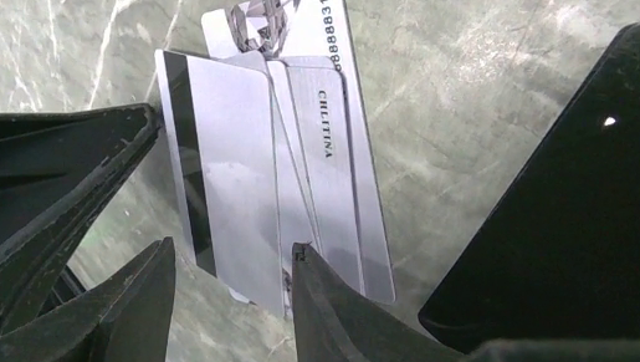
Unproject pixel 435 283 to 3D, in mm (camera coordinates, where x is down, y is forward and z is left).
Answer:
(25, 138, -28)

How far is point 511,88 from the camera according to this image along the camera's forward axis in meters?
0.108

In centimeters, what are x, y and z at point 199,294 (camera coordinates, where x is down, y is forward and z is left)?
(4.9, 22.9, 5.3)

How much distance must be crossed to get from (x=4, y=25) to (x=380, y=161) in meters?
0.240

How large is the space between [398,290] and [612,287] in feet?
0.175

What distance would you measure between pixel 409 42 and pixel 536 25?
0.026 meters

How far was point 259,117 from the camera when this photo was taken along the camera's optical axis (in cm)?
15.4

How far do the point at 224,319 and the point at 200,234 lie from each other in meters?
0.042

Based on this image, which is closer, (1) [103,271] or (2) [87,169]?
(2) [87,169]

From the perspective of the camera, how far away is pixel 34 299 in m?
0.167

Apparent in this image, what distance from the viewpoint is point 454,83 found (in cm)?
11.5

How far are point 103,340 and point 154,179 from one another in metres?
0.146

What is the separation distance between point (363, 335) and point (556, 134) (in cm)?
5.1

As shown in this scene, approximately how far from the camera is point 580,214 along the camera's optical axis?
0.105m

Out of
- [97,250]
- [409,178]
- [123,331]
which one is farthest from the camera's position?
[97,250]

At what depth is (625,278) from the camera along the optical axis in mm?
104

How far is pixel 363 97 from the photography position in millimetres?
131

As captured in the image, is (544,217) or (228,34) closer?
(544,217)

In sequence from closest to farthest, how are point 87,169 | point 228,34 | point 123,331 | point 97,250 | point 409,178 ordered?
point 123,331
point 409,178
point 228,34
point 87,169
point 97,250

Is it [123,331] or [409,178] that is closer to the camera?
[123,331]

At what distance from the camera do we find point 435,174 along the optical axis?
12.6 cm

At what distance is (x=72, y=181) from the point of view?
0.171 metres

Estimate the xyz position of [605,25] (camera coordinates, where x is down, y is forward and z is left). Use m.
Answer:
(-0.025, 0.094, -0.046)
